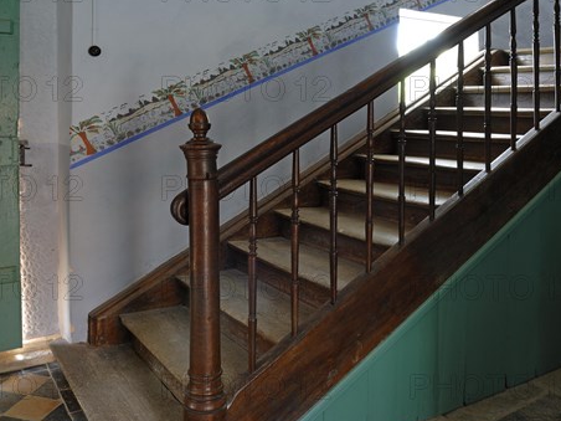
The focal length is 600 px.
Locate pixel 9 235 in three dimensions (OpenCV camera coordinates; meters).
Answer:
(-1.34, 0.12, 2.97)

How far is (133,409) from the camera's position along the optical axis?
7.56 feet

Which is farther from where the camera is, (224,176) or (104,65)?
(104,65)

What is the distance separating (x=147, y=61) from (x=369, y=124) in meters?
1.44

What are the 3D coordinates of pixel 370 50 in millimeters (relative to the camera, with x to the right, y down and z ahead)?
(559, -993, 3739)

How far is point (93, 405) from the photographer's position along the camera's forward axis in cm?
234

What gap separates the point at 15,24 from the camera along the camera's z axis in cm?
294

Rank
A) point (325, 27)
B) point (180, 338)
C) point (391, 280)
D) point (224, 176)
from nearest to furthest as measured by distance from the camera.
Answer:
point (224, 176) < point (391, 280) < point (180, 338) < point (325, 27)

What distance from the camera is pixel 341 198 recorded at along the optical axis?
316 cm

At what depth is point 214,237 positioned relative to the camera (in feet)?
5.93

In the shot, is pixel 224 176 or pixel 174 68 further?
pixel 174 68

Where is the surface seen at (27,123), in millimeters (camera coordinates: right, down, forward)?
(-1282, -441, 3059)

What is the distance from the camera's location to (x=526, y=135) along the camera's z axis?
2515 millimetres

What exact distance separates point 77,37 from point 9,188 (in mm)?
804

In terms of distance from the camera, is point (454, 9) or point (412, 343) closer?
point (412, 343)

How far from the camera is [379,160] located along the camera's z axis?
3.24 metres

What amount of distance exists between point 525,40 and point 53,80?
342 cm

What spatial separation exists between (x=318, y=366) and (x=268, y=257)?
85cm

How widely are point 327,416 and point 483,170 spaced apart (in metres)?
1.15

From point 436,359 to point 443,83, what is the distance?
1.93m

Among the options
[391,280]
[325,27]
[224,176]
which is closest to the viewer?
[224,176]

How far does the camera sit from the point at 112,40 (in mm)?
2938

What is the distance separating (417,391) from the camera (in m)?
2.32
